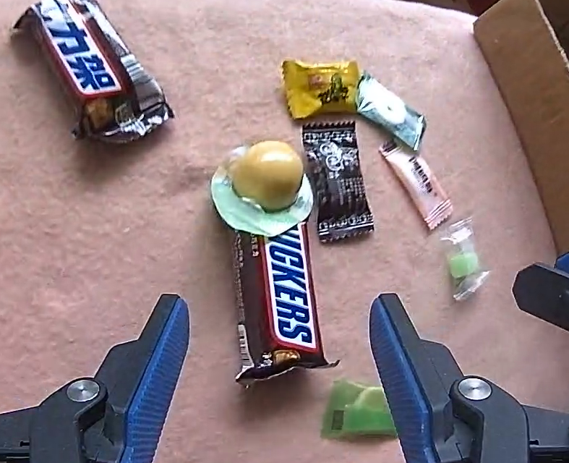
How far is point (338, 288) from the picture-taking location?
0.191 metres

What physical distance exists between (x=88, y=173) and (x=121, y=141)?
1.8 centimetres

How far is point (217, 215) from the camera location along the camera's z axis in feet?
0.578

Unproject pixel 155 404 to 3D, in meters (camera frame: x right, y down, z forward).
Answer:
(-0.027, 0.037, 0.087)

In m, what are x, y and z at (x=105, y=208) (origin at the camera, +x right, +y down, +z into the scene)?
(-0.068, -0.008, 0.158)

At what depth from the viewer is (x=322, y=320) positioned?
185 mm

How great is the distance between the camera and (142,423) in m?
0.078

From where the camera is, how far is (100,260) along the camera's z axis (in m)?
0.154

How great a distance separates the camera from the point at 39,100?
6.09 inches

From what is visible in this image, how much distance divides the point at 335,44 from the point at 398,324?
0.169m

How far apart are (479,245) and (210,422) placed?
0.168 metres

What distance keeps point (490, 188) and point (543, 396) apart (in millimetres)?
135

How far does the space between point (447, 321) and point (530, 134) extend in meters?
0.145

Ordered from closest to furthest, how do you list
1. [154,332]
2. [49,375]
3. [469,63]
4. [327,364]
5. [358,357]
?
[154,332], [49,375], [327,364], [358,357], [469,63]

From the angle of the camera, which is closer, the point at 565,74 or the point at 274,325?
the point at 274,325

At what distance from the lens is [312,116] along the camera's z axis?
205 millimetres

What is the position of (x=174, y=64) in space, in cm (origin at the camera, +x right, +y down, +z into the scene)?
(-4.9, -7.3, 18.2)

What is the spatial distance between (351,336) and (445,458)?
12.0cm

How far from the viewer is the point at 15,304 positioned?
0.137 metres

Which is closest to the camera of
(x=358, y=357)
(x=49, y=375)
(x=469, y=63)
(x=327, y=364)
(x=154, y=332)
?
(x=154, y=332)

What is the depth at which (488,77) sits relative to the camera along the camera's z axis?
0.274 metres

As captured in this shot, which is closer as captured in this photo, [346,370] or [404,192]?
[346,370]
